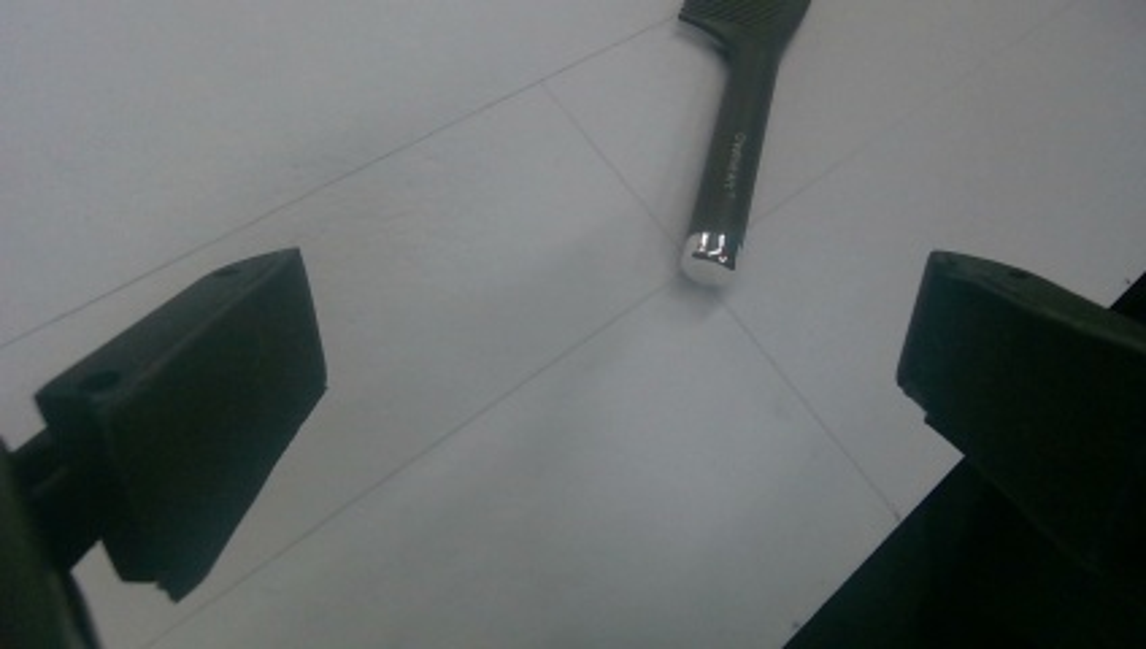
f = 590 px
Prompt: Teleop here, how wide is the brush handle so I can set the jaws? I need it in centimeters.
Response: I'd put it at 1.7 cm.

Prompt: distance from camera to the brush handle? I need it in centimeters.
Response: About 19.4 cm.

